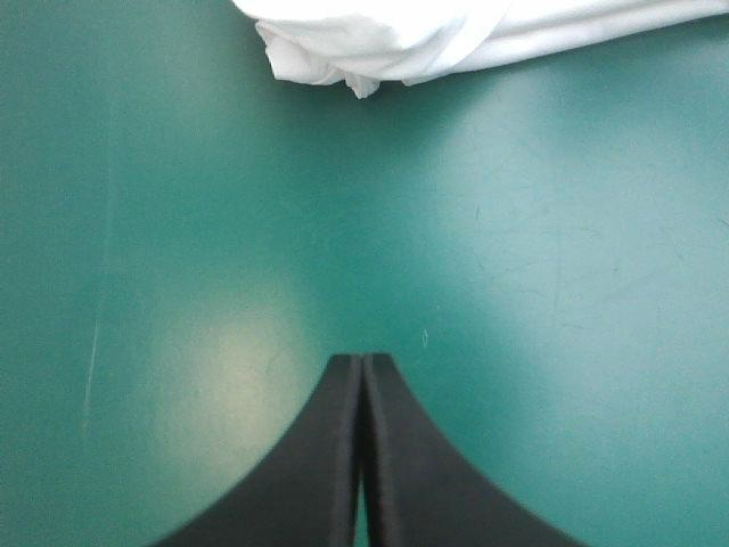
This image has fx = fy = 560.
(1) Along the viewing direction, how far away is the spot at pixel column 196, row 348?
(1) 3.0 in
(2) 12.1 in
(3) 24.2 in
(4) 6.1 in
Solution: 2
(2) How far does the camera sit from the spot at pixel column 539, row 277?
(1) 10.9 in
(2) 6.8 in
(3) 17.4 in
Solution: 1
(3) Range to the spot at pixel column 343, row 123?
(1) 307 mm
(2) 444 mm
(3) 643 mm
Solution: 1
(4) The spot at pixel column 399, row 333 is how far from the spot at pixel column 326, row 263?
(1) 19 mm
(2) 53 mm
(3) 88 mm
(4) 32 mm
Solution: 2
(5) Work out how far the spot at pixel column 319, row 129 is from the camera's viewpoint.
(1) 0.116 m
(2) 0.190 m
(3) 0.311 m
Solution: 3
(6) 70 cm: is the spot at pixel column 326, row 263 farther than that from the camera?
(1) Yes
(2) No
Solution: 2
